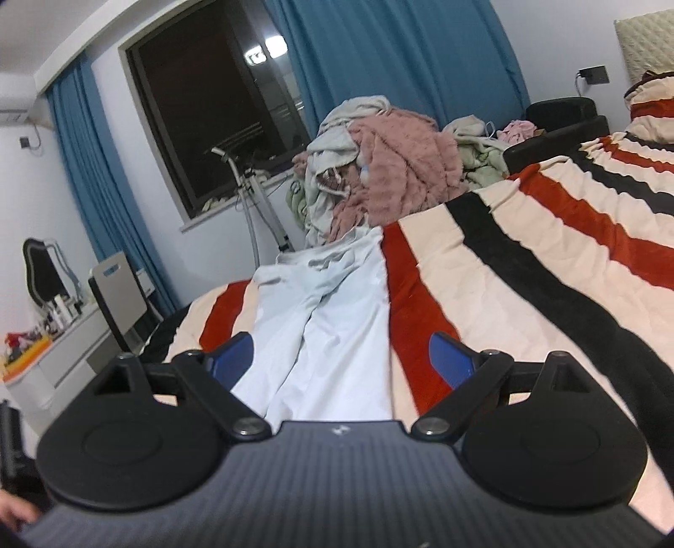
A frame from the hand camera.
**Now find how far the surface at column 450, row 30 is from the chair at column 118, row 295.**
2.38 m.

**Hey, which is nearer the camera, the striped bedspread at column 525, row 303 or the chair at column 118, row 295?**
The striped bedspread.

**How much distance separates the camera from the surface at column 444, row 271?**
0.52 m.

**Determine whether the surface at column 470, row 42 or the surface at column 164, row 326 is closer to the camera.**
The surface at column 164, row 326.

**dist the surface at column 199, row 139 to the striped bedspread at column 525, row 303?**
2.03 m.

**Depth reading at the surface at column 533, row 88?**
1.53 m.

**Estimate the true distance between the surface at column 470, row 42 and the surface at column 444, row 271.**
1.81 m.

